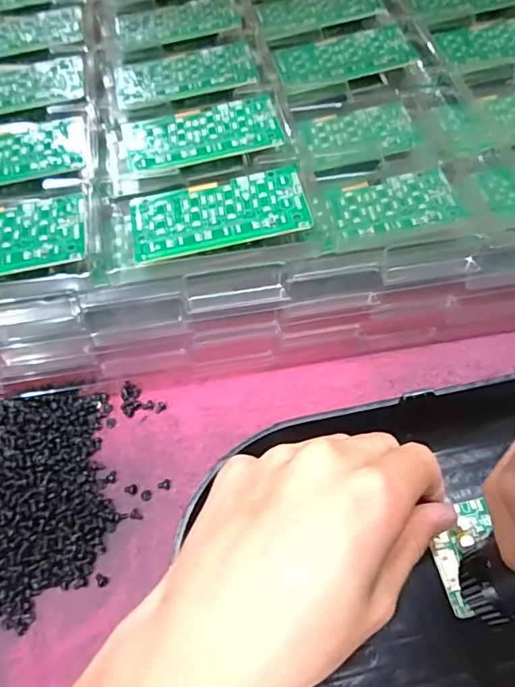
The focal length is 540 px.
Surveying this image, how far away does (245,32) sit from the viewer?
15.24 inches

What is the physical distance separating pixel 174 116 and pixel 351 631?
301mm

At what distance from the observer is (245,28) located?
1.285 ft

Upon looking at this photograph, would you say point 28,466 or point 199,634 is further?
point 28,466

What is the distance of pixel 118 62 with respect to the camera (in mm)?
373

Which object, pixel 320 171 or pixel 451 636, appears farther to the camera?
pixel 320 171

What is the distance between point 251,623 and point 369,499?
54 mm

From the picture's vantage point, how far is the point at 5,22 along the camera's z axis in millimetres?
403

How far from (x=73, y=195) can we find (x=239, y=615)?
22.8cm

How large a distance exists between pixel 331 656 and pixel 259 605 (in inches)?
1.26

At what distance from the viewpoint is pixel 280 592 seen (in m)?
0.171

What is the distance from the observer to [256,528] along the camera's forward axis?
0.186 metres

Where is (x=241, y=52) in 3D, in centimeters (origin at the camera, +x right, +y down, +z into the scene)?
(-1.1, -20.1, 37.5)

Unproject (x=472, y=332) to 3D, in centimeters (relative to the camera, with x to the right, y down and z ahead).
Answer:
(12.9, -0.7, 32.5)

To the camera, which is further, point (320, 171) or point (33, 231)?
point (320, 171)

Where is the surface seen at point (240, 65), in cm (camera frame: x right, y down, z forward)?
(-1.1, -18.9, 36.8)

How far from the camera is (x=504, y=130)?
360 mm

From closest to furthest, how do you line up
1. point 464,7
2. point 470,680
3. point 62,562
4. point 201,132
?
point 470,680
point 62,562
point 201,132
point 464,7

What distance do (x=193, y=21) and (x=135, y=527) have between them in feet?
1.171

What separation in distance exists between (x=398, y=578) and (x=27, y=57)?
394 millimetres

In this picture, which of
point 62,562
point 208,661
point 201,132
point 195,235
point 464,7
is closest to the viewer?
point 208,661

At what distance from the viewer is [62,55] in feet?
1.215

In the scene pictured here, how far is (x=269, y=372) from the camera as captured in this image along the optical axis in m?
0.314
